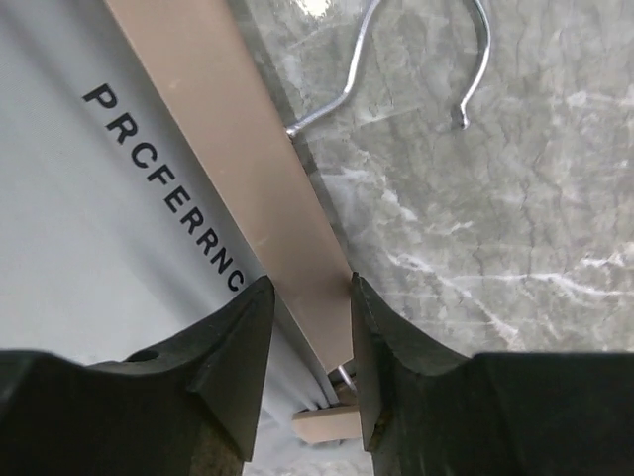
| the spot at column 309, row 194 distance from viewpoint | 5.2 inches |
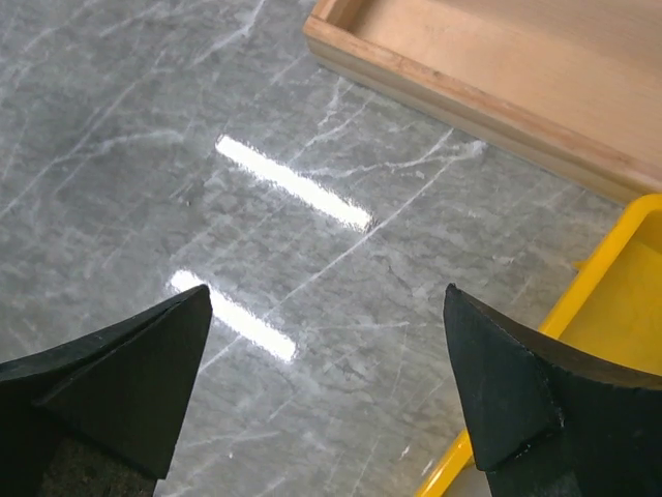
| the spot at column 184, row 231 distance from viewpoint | 16.1 inches |
